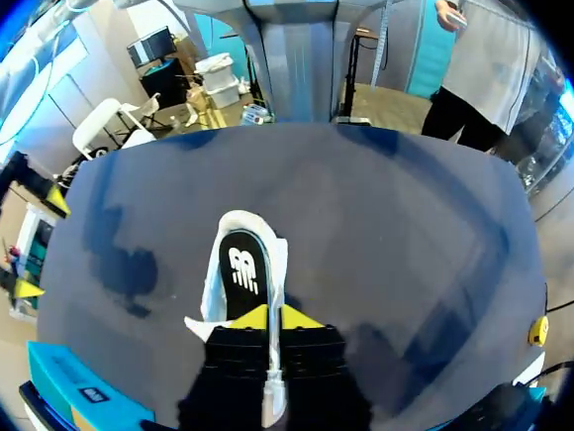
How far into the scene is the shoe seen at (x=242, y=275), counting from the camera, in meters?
Depth: 0.24 meters.

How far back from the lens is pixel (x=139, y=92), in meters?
Estimated at 1.65 meters.

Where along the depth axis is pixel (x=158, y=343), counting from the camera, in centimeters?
26 centimeters from the camera.

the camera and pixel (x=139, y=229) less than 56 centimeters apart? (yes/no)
Yes

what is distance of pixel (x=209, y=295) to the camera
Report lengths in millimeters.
It's roughly 224 millimeters from the lens.

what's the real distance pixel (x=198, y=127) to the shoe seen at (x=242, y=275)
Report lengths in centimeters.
About 190 centimeters, straight-line.

